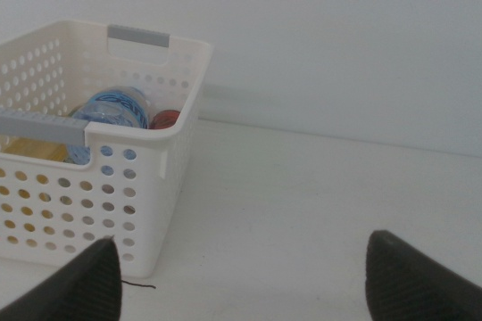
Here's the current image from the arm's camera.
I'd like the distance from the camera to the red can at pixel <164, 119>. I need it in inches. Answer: 18.9 in.
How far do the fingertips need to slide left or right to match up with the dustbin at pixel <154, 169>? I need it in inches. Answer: 2.1 in left.
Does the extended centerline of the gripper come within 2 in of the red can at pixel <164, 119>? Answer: No.
